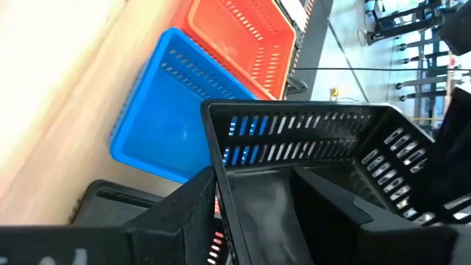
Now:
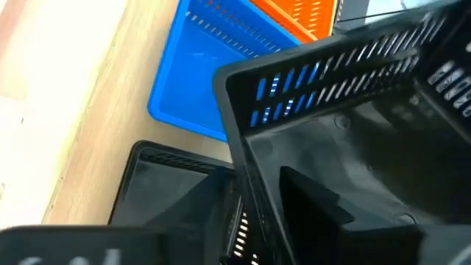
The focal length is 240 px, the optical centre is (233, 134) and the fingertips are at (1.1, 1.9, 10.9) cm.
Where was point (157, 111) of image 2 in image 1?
[120, 152]
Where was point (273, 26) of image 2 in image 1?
[233, 81]
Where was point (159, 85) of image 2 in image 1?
[125, 125]
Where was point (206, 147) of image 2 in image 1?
[165, 190]
